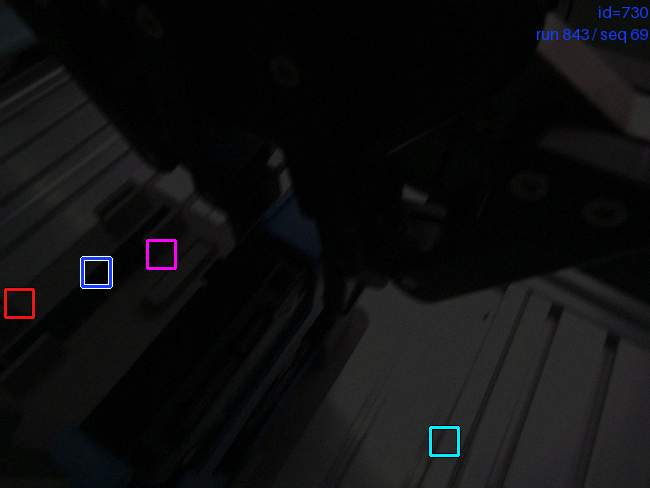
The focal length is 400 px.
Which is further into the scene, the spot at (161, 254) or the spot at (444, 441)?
the spot at (161, 254)
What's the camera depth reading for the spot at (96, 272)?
251 mm
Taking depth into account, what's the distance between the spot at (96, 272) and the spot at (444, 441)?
237 mm
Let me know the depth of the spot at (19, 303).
266 mm
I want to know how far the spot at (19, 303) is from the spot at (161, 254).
97 mm
